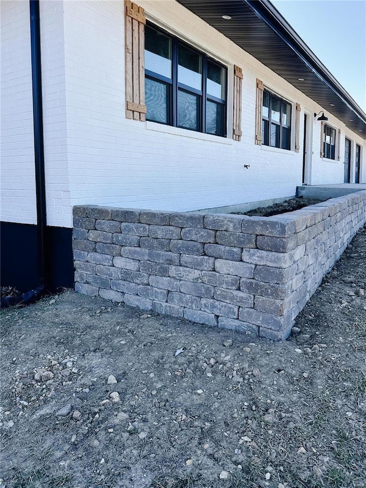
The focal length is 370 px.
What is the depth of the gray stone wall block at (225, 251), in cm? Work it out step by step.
Opposite edges: (204, 249), (241, 255)
True size ≈ 33.1 cm
Size in pixels = √((241 − 204)² + (255 − 249)²) = 37 px
Distance = focal length × true size ÷ size in pixels = 370 × 33.1 ÷ 37 = 331.0 cm
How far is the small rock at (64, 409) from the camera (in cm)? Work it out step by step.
Opposite edges: (56, 416), (71, 405)
True size ≈ 11.6 cm
Size in pixels = √((71 − 56)² + (416 − 405)²) = 19 px
Distance = focal length × true size ÷ size in pixels = 370 × 11.6 ÷ 19 = 225.9 cm
